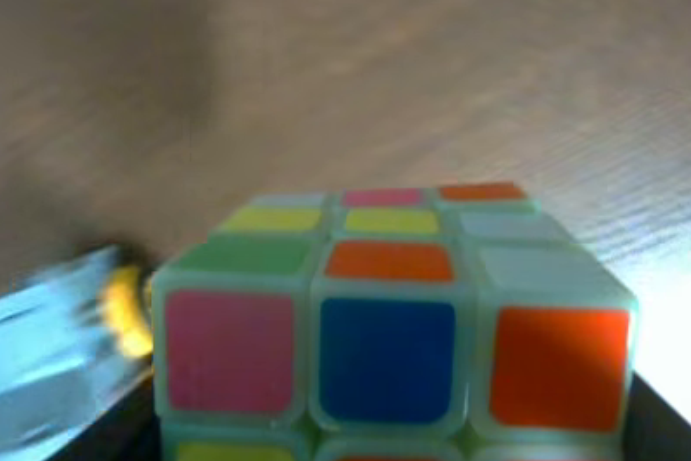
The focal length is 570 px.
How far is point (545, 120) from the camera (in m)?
0.245
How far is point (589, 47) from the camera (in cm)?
24.2
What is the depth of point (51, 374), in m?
0.195
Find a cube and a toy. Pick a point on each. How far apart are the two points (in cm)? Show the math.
Cube: pixel (232, 287), depth ≈ 6.6 cm
Toy: pixel (395, 324), depth ≈ 6.5 cm
Offset in the image plane ≈ 1.9 cm
Depth offset = 6.6 - 6.5 = 0.1 cm
Total distance = √(offset in the image plane² + depth offset²) = √(1.9² + 0.1²) = 1.9 cm
